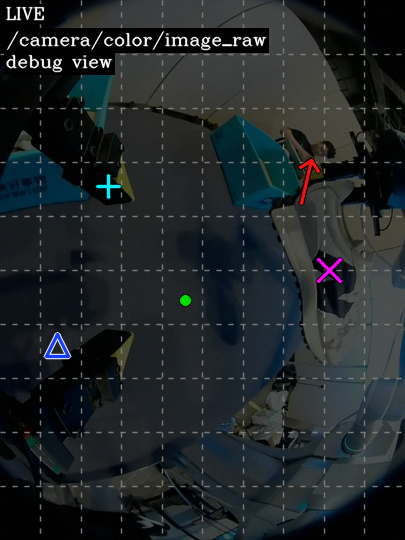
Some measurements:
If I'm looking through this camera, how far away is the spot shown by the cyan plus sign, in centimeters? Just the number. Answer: 8.2
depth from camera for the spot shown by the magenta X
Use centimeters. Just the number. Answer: 17.2
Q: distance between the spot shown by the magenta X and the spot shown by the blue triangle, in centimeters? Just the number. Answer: 41.3
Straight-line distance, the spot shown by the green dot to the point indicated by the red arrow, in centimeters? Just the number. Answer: 186.8
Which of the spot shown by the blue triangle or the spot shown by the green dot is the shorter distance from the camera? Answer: spot shown by the blue triangle
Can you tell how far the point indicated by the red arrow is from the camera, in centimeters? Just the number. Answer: 127.8
